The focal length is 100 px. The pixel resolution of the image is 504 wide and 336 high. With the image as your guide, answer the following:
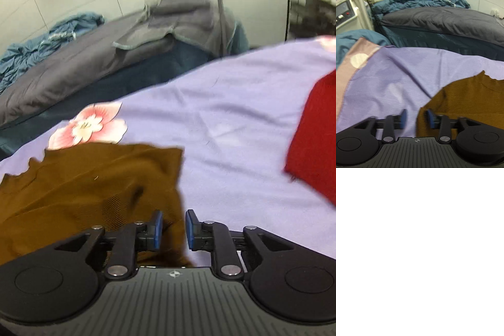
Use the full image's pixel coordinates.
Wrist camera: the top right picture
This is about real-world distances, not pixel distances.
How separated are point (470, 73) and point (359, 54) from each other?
349mm

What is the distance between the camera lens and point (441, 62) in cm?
24.2

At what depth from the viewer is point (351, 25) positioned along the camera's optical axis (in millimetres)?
364

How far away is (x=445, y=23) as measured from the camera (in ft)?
1.733

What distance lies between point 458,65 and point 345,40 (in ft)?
1.264

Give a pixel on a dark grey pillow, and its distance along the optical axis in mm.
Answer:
[445,21], 526 mm

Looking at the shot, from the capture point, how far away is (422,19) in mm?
585

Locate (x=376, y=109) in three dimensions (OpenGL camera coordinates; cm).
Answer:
(-8.8, -5.0, -17.4)

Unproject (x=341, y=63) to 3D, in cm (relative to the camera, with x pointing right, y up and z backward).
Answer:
(-25.7, 7.0, -23.1)

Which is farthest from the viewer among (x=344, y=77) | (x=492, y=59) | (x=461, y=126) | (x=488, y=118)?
(x=492, y=59)

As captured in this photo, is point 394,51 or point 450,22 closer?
point 394,51

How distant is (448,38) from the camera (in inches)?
23.46

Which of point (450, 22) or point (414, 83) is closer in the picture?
point (414, 83)

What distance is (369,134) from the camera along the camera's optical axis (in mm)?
58

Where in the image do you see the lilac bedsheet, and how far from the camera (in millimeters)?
[400, 72], 225 millimeters

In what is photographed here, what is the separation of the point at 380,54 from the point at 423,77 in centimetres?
16.5

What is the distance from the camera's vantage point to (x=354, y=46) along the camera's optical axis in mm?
260

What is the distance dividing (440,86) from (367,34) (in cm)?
34.2

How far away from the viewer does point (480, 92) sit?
0.594 feet
